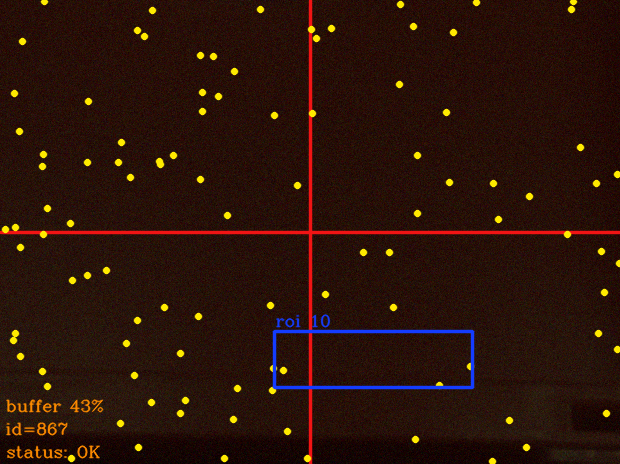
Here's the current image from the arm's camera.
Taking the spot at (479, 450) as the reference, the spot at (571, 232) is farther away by 108 mm.
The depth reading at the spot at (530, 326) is 382 mm.
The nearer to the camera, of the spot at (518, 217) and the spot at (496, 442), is the spot at (496, 442).
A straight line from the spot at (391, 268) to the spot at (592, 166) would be 78 mm long.
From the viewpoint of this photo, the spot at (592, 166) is 408 mm away.
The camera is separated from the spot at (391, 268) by 390 mm.
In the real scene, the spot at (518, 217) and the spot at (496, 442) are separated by 128 mm, point to point.
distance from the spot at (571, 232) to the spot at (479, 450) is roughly 127 mm
